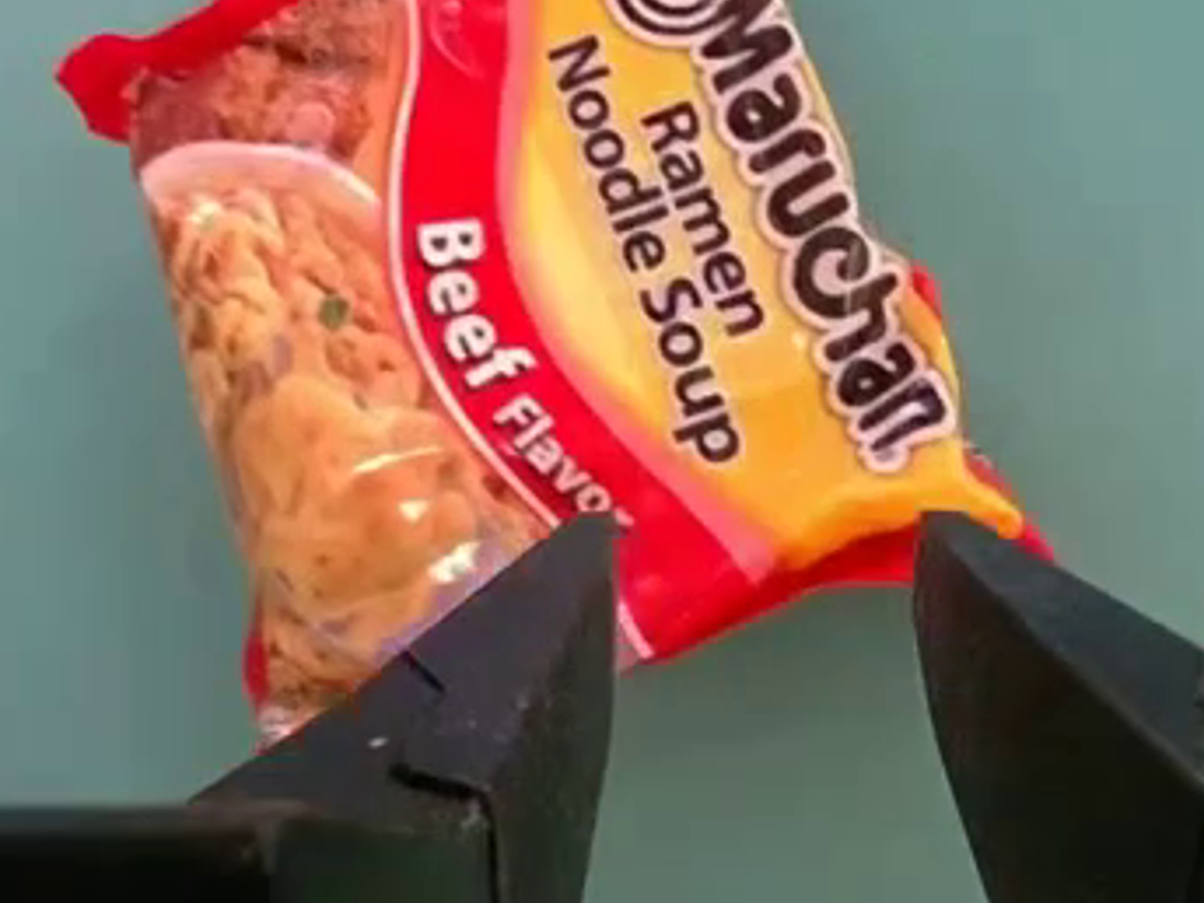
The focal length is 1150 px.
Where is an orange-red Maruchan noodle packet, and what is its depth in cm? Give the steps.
Position in the image: (544, 302)
Edges: (198, 405), (849, 176)
Size in the image = √((849 - 198)² + (405 - 176)²) = 690 px
True size ≈ 10.0 cm
Distance from the camera = focal length · true size / size in the image = 1150 · 10.0 / 690 = 16.7 cm
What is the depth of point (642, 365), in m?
0.163
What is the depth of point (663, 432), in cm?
16.0
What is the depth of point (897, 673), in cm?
17.4
